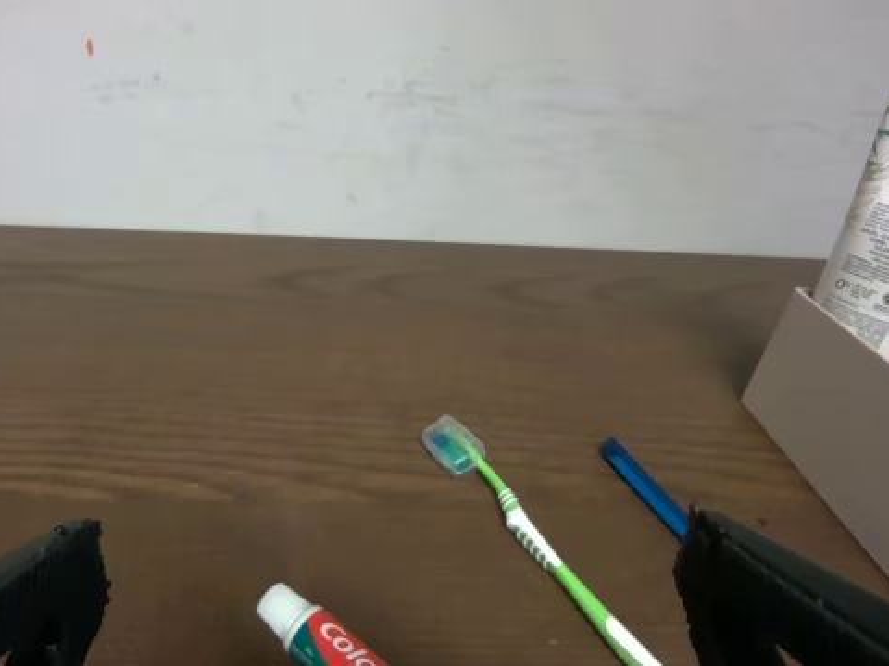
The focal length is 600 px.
Would moving right or moving left take the gripper away from the red-and-teal toothpaste tube seen at x=312, y=631?
right
Toward which side of the frame must the toothbrush seen at x=456, y=446 be moved to get to the red-and-teal toothpaste tube seen at x=312, y=631? Say left or right.
left
Avoiding the red-and-teal toothpaste tube seen at x=312, y=631: gripper up or down in frame?
up
To land on the red-and-teal toothpaste tube seen at x=312, y=631, should the toothbrush seen at x=456, y=446 move up or down on screen?
down
quick depth q: does the red-and-teal toothpaste tube seen at x=312, y=631 need to go farther from the cam or closer to the cam to get to the toothbrush seen at x=456, y=446?
farther
